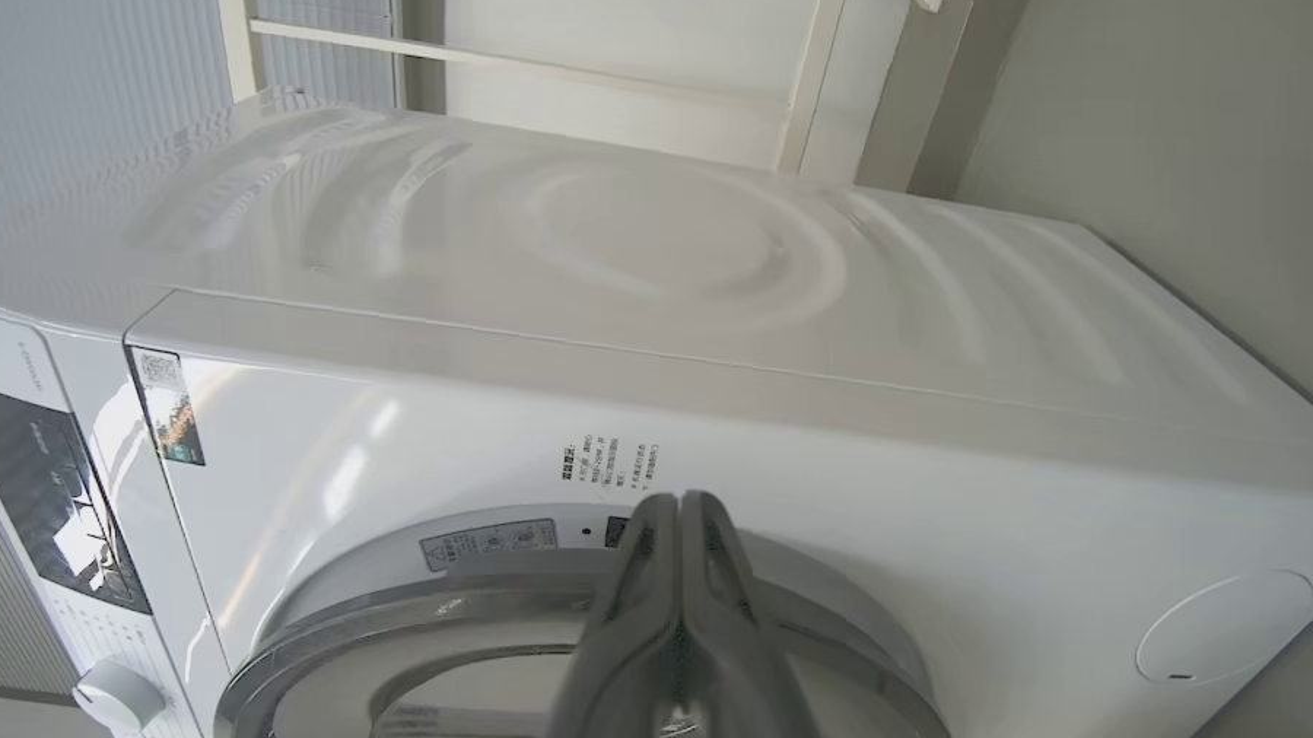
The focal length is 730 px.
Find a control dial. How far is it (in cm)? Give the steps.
Pixel: (117, 696)
Edge pixels: (92, 666), (148, 725)
Apparent span = √((148 − 92)² + (725 − 666)²) = 81 px
Physical span ≈ 5.3 cm
Depth = focal length × physical span / apparent span = 730 × 5.3 / 81 = 47.8 cm
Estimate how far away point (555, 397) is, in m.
0.324
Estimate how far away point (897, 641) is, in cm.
37.8
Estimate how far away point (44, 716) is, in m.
1.923
